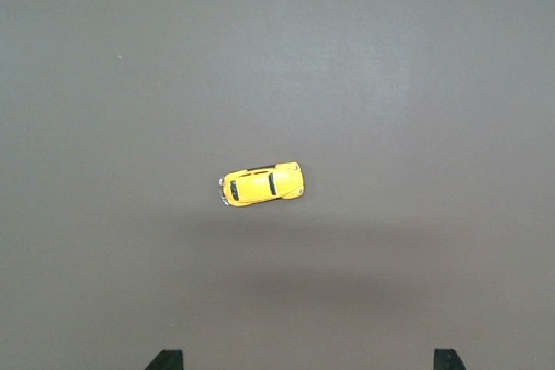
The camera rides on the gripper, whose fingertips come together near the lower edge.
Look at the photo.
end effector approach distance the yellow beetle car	15.1 in
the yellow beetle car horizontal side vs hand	left
